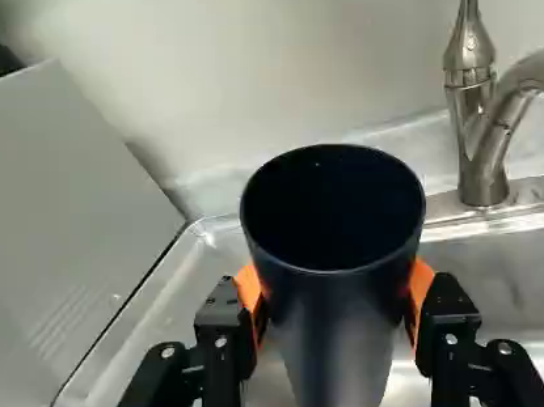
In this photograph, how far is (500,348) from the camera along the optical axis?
10.6 cm

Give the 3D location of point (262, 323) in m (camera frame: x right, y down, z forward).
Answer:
(-0.004, 0.063, 0.167)

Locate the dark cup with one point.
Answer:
(337,317)

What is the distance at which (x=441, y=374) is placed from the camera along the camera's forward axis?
0.100 meters

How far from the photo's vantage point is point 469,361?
0.104 metres

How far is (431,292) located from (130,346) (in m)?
0.435

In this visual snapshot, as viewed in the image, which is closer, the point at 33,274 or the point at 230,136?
the point at 33,274

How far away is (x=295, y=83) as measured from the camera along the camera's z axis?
0.448 metres

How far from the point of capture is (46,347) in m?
0.397

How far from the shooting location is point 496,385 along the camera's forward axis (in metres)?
0.098

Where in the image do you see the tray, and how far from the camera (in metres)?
(139, 336), 0.461 metres

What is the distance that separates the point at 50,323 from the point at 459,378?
1.449ft

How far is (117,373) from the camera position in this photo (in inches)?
16.67

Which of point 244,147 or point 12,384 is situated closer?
point 12,384

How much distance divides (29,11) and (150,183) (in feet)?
0.953

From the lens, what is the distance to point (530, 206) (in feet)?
0.990

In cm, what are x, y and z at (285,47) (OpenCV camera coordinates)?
(1.9, -20.7, 42.3)

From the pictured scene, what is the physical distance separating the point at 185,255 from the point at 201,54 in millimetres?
318

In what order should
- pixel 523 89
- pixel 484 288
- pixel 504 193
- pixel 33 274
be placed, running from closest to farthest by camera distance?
1. pixel 523 89
2. pixel 504 193
3. pixel 484 288
4. pixel 33 274
